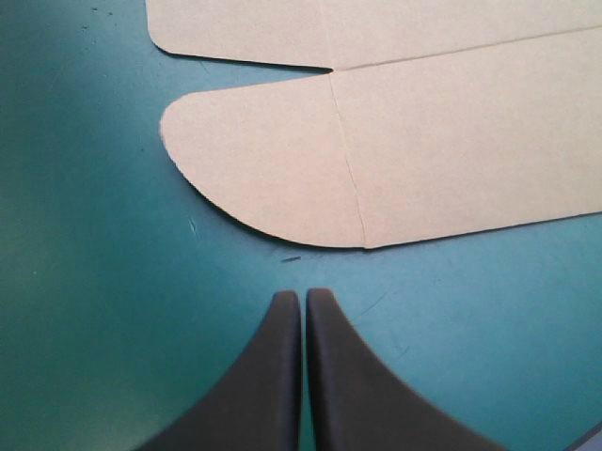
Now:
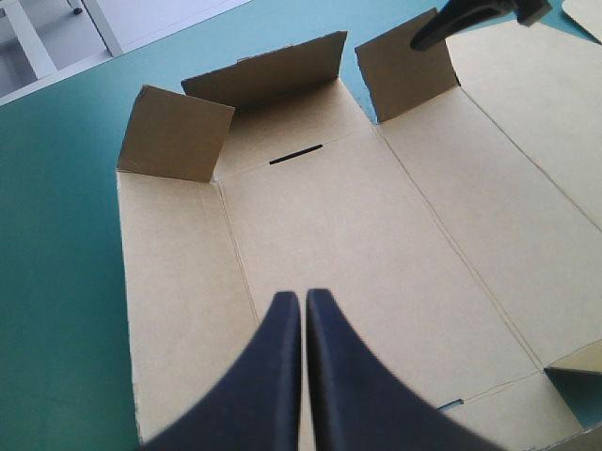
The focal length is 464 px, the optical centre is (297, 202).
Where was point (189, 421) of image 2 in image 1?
on the gripper
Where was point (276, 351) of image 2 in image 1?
on the gripper
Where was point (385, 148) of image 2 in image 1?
out of view
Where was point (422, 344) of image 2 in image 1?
[370, 115]
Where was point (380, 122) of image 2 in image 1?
out of view
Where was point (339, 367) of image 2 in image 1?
on the gripper
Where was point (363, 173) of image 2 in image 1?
out of view
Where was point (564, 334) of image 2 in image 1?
[564, 100]
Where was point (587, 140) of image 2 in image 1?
out of view
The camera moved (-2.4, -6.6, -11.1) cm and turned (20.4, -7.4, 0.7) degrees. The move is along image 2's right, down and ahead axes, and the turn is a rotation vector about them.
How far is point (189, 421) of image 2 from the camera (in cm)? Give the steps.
Same point in image 1: it moves with the camera, so can't triangulate
Depth by eye ≈ 6.6 cm
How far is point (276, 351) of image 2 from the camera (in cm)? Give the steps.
Same point in image 1: it moves with the camera, so can't triangulate
Depth by eye ≈ 8.6 cm
